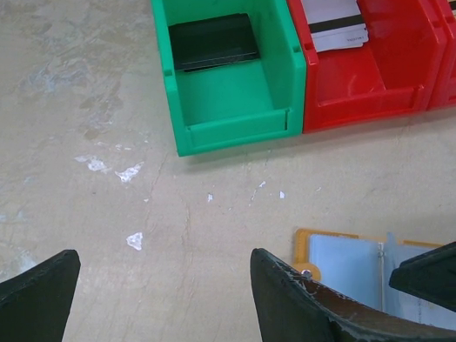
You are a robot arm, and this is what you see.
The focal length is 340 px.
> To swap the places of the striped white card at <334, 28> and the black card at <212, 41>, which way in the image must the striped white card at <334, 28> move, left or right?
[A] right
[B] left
[B]
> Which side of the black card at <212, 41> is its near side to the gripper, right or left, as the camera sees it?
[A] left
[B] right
[A]
